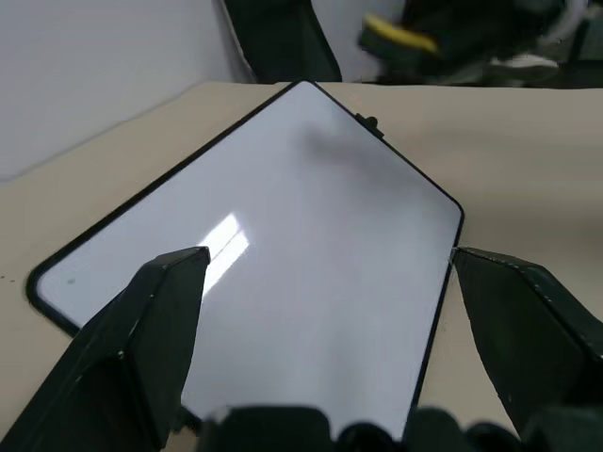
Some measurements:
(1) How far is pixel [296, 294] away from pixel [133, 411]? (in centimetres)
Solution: 15.9 centimetres
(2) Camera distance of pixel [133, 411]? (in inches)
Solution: 2.5 inches
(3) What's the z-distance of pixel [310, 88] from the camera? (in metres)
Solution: 0.350 metres
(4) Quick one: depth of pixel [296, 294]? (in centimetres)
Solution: 22.1 centimetres
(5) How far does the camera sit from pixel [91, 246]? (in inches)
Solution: 7.3 inches
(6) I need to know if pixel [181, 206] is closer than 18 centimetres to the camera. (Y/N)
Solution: N
